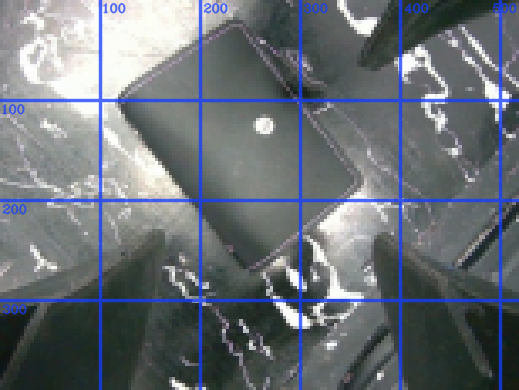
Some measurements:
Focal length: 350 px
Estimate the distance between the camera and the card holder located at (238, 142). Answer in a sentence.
The distance from the camera to the card holder located at (238, 142) is 16.5 cm.
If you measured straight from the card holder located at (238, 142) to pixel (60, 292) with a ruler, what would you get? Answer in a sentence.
In the real scene, the card holder located at (238, 142) and pixel (60, 292) are separated by 10.2 cm, point to point.
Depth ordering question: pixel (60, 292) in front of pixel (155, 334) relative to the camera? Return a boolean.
True
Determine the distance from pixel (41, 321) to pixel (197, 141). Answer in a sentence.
As the crow flies, pixel (41, 321) to pixel (197, 141) is 10.5 cm.
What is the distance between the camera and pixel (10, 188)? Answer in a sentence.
By my estimate, pixel (10, 188) is 17.4 cm from the camera.
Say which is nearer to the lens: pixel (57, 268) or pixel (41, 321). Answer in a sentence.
In the depth comparison of pixel (57, 268) and pixel (41, 321), the closer one is pixel (41, 321).
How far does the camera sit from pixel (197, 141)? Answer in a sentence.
From the lens, pixel (197, 141) is about 16.4 cm away.
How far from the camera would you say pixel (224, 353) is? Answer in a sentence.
The camera sees pixel (224, 353) at a depth of 18.1 cm.
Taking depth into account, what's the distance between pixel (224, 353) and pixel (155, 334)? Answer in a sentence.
distance from pixel (224, 353) to pixel (155, 334) is roughly 3.6 cm
